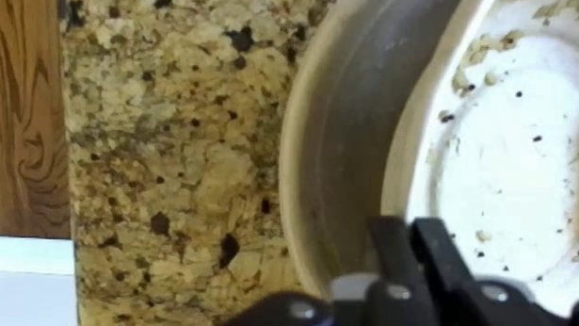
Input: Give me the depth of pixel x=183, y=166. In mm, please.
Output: 331 mm.
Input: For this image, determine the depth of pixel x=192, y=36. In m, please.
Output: 0.318 m.
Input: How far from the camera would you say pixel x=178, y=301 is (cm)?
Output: 34.8 cm.
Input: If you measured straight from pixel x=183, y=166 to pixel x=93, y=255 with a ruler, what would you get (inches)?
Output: 2.7 in.
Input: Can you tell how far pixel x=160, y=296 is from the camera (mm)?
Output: 348 mm.
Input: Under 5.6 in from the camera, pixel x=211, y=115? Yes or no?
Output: No.
